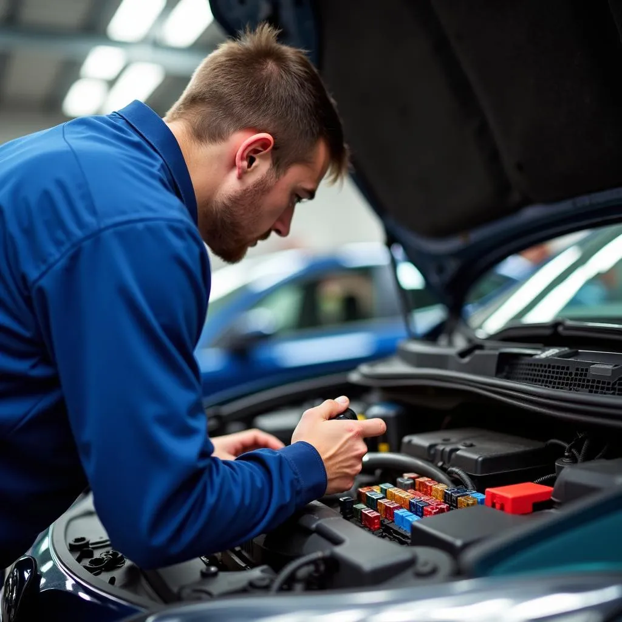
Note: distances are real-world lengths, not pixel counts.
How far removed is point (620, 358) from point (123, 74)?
740 cm

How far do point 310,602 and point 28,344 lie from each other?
628mm

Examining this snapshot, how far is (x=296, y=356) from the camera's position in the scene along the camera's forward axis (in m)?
3.77

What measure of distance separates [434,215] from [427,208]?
0.03m

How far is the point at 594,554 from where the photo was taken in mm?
965

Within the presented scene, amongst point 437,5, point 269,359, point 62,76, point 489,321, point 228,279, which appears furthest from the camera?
point 62,76

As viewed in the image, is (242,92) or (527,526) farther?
(242,92)

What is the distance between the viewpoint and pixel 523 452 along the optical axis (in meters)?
1.41

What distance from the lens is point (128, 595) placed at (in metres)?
1.09

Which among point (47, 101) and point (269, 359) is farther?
point (47, 101)

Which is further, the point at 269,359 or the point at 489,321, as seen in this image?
the point at 269,359

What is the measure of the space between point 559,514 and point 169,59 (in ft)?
22.1

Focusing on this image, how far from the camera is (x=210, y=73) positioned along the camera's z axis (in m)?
1.42

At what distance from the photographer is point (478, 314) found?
2340 mm

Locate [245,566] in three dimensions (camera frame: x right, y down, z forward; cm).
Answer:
(-13, 51, 125)

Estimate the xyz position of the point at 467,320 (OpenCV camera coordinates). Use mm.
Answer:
(588, 35, 2361)

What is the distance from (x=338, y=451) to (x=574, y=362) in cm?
61

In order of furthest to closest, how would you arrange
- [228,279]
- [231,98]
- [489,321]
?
1. [228,279]
2. [489,321]
3. [231,98]

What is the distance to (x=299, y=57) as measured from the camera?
1.51m

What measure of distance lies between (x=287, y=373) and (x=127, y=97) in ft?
20.1

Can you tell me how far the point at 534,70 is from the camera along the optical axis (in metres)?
1.64

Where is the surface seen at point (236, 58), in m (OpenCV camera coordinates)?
(-0.17, -0.58, 1.44)

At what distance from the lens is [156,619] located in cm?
87
